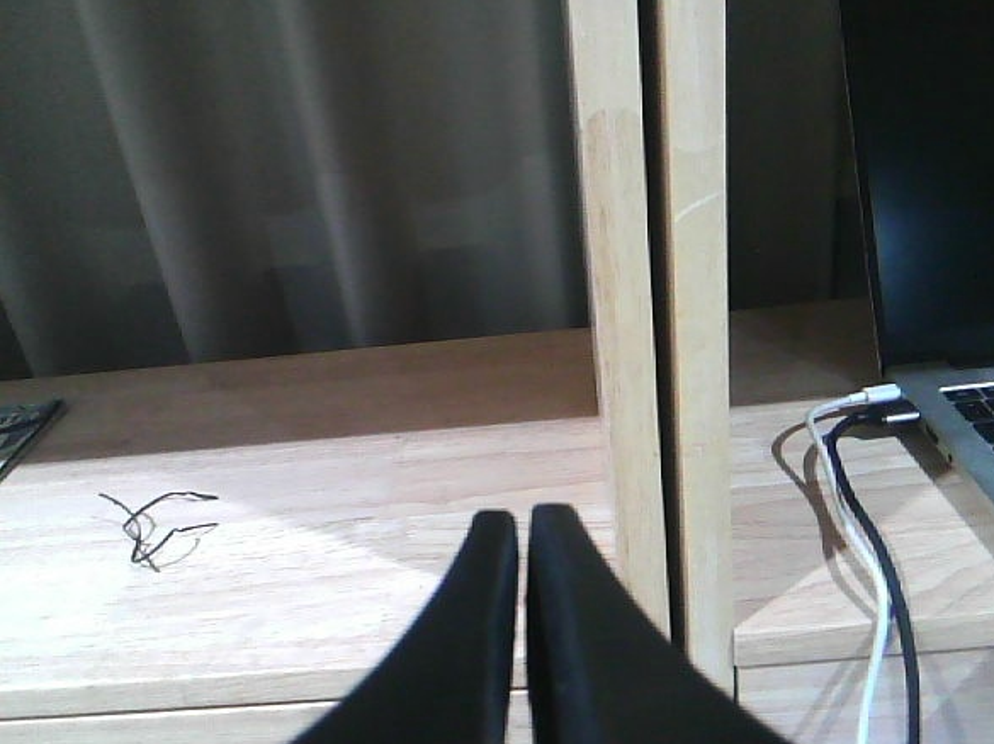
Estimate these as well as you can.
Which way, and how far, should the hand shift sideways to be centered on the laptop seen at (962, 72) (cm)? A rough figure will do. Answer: Right: 24 cm.
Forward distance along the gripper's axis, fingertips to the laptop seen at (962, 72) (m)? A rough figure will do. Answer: 0.37 m.
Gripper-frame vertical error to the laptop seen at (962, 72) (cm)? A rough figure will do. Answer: Up: 5 cm.
